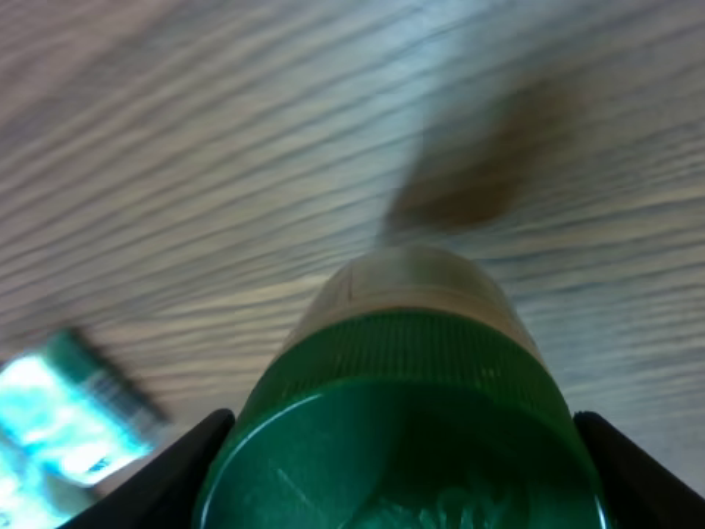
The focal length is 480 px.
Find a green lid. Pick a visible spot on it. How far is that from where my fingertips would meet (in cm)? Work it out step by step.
Where the fingertips would meet: at (417, 437), depth ≈ 9.5 cm
Green lid: at (404, 431), depth ≈ 7.2 cm
Ahead = object depth − fingertip depth = 7.2 − 9.5 = -2.3 cm
Right of the fingertips ≈ -0.2 cm
Down from the fingertips ≈ -0.9 cm
Total distance = √(ahead² + right² + down²) = √((-2.3)² + (-0.2)² + (-0.9)²) = 2.5 cm
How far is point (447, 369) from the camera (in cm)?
7.4
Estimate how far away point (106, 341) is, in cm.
24.5
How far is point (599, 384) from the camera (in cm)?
21.3
